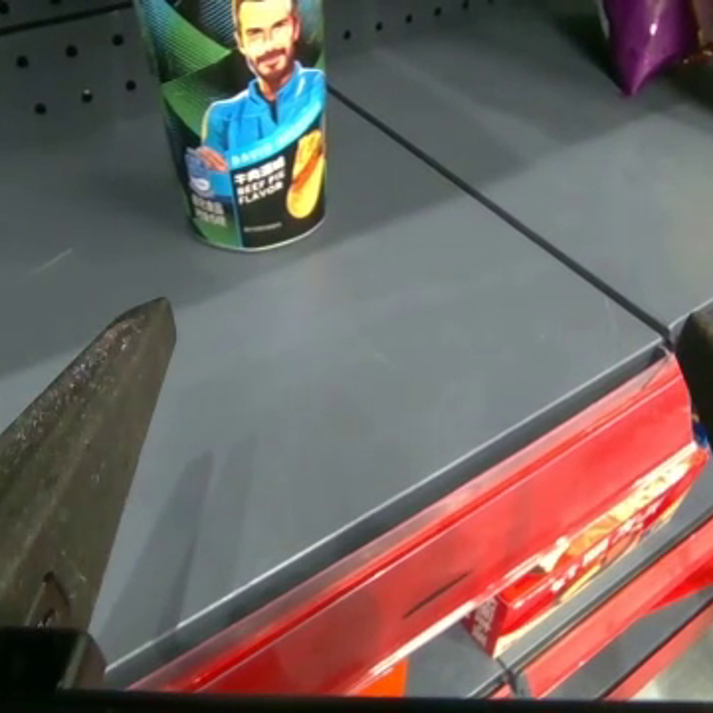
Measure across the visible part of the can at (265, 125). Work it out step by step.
Physical size ≈ 5.9 cm
Edges: (167, 125), (323, 125)
Apparent size = 323 − 167 = 156 px
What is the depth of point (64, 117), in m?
0.341
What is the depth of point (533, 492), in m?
0.210
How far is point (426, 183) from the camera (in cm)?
31.0
